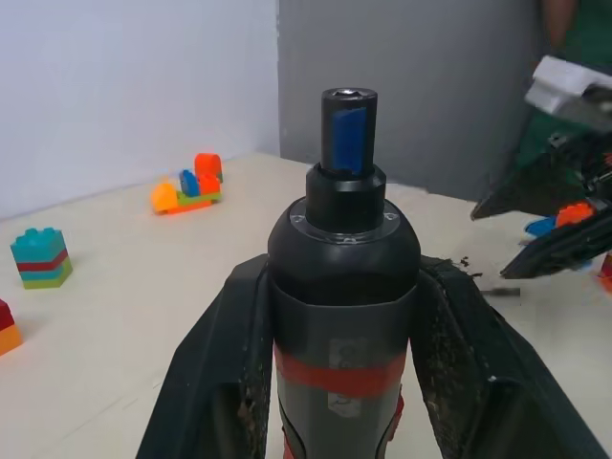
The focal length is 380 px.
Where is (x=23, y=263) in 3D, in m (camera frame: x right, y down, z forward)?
(-0.259, 0.029, 0.341)

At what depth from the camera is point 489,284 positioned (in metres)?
0.348

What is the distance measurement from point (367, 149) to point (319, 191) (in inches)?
0.48

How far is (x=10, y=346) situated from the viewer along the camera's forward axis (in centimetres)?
26.9

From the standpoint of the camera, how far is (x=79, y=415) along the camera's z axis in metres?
0.223

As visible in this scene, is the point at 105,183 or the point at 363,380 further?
the point at 105,183

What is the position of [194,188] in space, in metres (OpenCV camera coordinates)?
(-0.149, -0.057, 0.503)

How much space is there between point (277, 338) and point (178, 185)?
55.6cm

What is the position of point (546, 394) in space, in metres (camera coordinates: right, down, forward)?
(0.039, 0.026, 0.060)

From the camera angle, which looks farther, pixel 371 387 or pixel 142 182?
pixel 142 182

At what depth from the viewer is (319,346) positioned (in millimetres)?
79

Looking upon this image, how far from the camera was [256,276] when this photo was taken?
8.2cm

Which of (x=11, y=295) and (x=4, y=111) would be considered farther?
(x=4, y=111)

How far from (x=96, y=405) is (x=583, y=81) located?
31.3 cm

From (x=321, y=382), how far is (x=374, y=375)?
0.012 metres

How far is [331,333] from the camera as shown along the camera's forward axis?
0.251 ft

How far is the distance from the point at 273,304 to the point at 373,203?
1.21 inches

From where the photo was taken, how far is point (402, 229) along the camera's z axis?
0.078m

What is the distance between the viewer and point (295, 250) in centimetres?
7.6

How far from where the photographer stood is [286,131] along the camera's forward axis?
0.851m

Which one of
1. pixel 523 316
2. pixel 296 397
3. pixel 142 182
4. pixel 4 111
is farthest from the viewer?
pixel 142 182

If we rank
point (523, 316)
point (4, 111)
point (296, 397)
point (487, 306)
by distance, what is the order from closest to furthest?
point (487, 306), point (296, 397), point (523, 316), point (4, 111)
